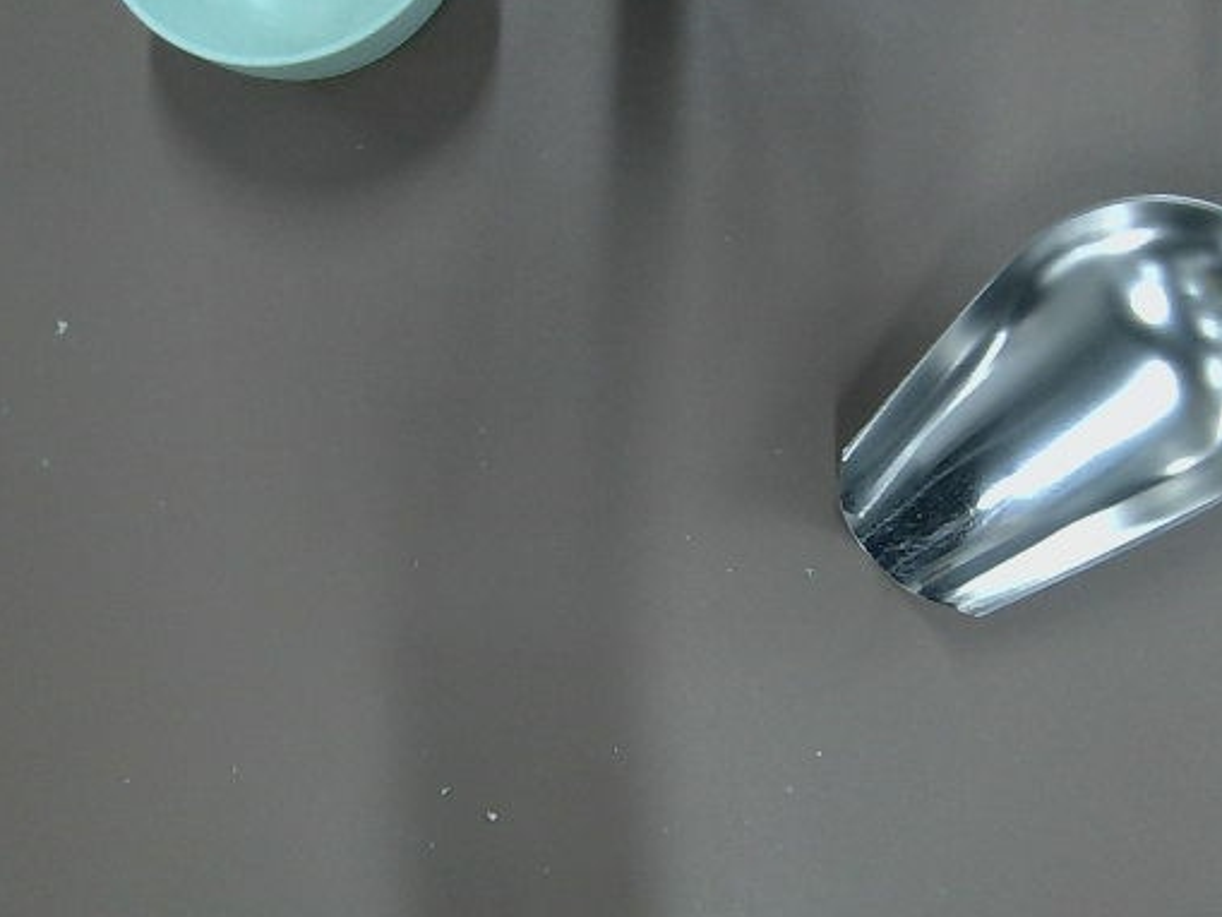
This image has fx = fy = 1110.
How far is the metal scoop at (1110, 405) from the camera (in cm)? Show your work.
Physical span: about 9.9 cm
Edge pixels: (1030, 246), (1171, 527)
Span in the image = sqrt((1171 - 1030)^2 + (527 - 246)^2) = 314 px
Distance = focal length * physical span / span in the image = 1110 * 9.9 / 314 = 35.0 cm
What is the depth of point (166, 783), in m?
0.419
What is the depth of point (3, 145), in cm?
43.3
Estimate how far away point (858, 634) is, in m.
0.383
